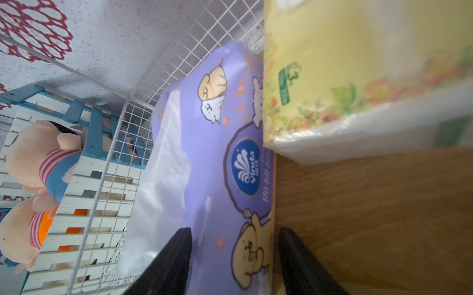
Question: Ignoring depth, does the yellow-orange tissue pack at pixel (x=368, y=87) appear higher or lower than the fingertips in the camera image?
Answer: Higher.

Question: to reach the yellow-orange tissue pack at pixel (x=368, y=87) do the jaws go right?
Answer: Yep

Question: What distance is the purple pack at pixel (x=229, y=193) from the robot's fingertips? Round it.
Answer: 3 centimetres.

